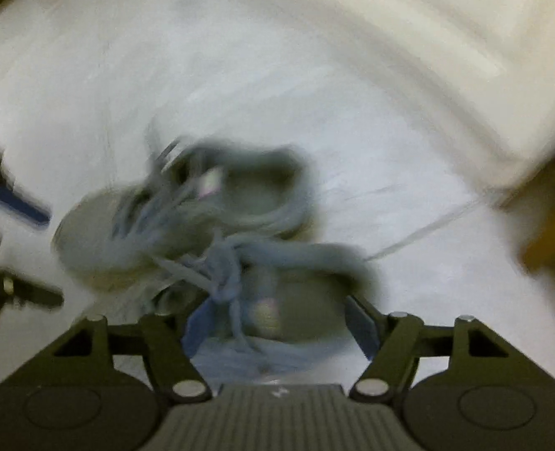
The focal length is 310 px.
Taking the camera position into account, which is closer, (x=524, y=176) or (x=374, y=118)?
(x=524, y=176)

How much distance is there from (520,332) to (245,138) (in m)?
0.398

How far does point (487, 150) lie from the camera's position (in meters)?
0.327

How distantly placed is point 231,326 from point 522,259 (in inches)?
14.37

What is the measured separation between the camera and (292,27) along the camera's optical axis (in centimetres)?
56.5

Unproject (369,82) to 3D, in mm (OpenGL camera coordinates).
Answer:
(153, 240, -464)

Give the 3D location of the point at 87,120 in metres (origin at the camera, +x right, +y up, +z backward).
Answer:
(-0.274, 0.149, -0.368)

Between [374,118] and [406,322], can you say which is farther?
[374,118]

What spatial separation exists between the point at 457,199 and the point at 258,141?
0.260 m

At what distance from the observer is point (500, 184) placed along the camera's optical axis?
1.071 ft

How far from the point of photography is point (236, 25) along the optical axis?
21.81 inches

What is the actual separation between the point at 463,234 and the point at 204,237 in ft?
0.951

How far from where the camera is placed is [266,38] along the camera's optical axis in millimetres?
524

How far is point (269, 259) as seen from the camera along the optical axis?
6.46 inches

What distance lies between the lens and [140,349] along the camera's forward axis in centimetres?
7.9

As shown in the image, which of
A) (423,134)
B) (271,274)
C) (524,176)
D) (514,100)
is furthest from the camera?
(423,134)

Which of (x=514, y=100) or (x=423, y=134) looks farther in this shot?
(x=423, y=134)

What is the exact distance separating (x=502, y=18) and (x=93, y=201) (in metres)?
0.460

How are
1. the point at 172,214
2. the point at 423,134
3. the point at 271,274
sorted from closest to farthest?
1. the point at 271,274
2. the point at 172,214
3. the point at 423,134

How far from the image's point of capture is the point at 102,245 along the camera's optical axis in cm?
21.8

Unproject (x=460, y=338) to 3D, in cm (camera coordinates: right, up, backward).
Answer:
(5.0, -3.2, -7.1)

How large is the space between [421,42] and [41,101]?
61.4 cm

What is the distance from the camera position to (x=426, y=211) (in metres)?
0.329
